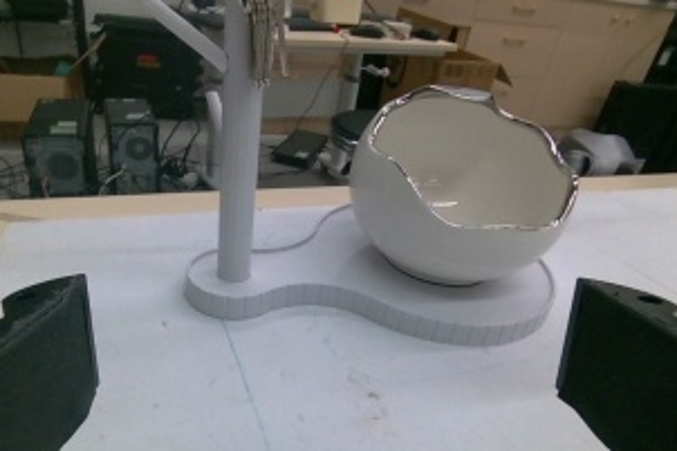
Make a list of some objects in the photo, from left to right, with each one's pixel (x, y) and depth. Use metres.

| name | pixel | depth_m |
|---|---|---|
| black storage bin | [137, 59] | 2.595 |
| white jewelry stand | [337, 268] | 0.320 |
| white ceramic bowl | [451, 187] | 0.359 |
| cardboard box | [462, 68] | 2.118 |
| beige drawer cabinet | [563, 59] | 2.804 |

